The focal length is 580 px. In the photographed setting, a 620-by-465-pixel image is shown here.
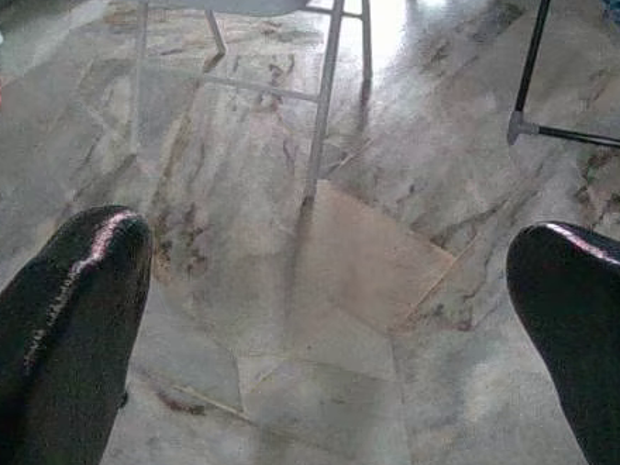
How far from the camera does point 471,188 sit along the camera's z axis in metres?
1.07

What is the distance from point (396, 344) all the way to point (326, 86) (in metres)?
0.45

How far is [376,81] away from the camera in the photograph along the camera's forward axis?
129.1 centimetres

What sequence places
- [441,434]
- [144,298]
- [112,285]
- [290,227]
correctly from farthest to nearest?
[290,227]
[441,434]
[144,298]
[112,285]

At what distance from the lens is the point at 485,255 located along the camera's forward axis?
96.9 cm

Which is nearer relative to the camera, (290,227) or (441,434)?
(441,434)

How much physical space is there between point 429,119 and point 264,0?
0.52 metres

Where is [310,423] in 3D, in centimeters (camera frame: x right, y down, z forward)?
(0.1, 26.3, 80.6)

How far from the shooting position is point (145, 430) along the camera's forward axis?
80.7 centimetres

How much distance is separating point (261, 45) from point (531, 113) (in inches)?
25.89

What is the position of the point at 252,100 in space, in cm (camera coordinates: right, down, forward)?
(-12.6, -29.2, 126.0)

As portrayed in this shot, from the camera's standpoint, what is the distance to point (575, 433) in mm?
86

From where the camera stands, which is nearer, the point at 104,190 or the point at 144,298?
the point at 144,298

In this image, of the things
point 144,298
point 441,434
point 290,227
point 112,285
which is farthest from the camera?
point 290,227

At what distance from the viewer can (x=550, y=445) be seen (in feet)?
2.54

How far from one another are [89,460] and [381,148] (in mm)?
1100

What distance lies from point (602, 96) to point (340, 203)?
0.65m

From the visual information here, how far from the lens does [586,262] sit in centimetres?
8.2

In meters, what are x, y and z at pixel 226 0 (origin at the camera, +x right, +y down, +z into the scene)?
(-0.122, -0.338, 0.817)

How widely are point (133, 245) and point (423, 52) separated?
54.13 inches

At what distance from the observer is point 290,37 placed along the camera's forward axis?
142.0 cm

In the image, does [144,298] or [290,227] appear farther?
[290,227]

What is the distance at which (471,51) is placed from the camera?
1352mm
